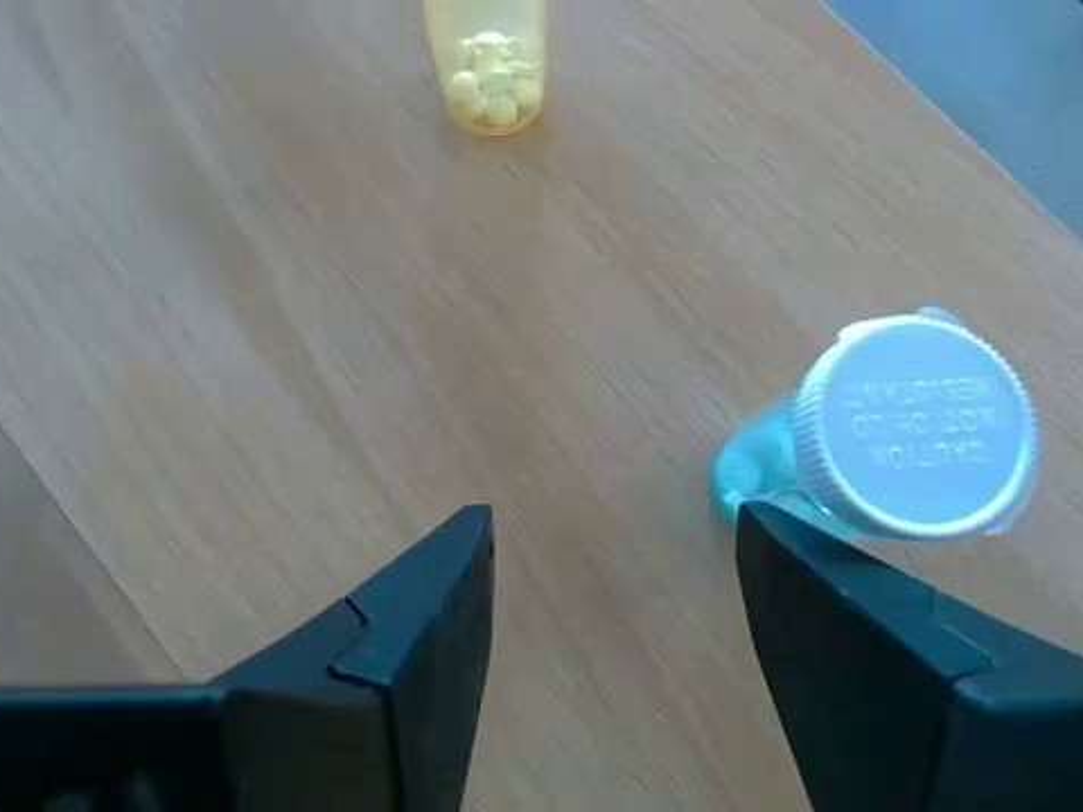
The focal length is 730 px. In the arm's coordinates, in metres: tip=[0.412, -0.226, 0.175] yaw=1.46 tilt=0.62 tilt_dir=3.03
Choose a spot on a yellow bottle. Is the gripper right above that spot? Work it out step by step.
Yellow bottle: pixel (486, 32)
Where the gripper would land: (611, 549)
Gap right in the image ≈ -0.026 m
Gap up in the image ≈ 0.104 m
Image right, in the arm's axes = (cos(yaw), sin(yaw)) = (cos(1.46), sin(1.46)) = (0.111, 0.994)
Image up, in the arm's axes = (-sin(yaw), cos(yaw)) = (-0.994, 0.111)
Move = gap right · image right + gap up · image up = -0.026 · (0.111, 0.994) + 0.104 · (-0.994, 0.111) = (-0.106, -0.014) m
Goal = tip + move = (0.412, -0.226) + (-0.106, -0.014) = (0.306, -0.240) m
Distance to move = √((-0.106)² + (-0.014)²) = 0.107 m
Lined up (within 0.02 m)? 0.107 ≥ 0.02, so no
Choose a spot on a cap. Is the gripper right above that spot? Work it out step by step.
Cap: pixel (917, 440)
Where the gripper would land: (611, 549)
Gap right in the image ≈ 0.031 m
Gap up in the image ≈ 0.008 m
Image right, in the arm's axes = (cos(yaw), sin(yaw)) = (cos(1.46), sin(1.46)) = (0.111, 0.994)
Image up, in the arm's axes = (-sin(yaw), cos(yaw)) = (-0.994, 0.111)
Move = gap right · image right + gap up · image up = 0.031 · (0.111, 0.994) + 0.008 · (-0.994, 0.111) = (-0.005, 0.032) m
Goal = tip + move = (0.412, -0.226) + (-0.005, 0.032) = (0.407, -0.194) m
Distance to move = √((-0.005)² + 0.032²) = 0.032 m
Lined up (within 0.02 m)? 0.032 ≥ 0.02, so no
